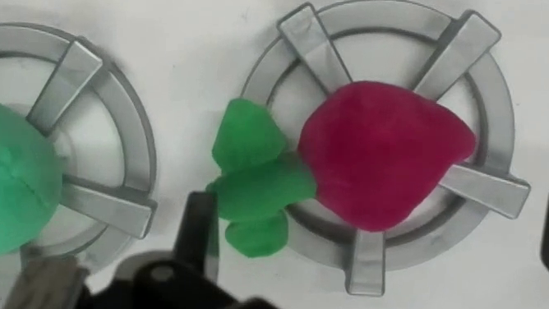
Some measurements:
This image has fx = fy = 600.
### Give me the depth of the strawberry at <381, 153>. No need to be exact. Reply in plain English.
238 millimeters.

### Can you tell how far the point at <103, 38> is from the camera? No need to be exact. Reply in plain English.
Depth: 290 millimeters.

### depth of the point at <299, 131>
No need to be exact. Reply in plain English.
It's about 288 millimeters away.

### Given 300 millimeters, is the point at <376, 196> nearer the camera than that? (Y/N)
Y

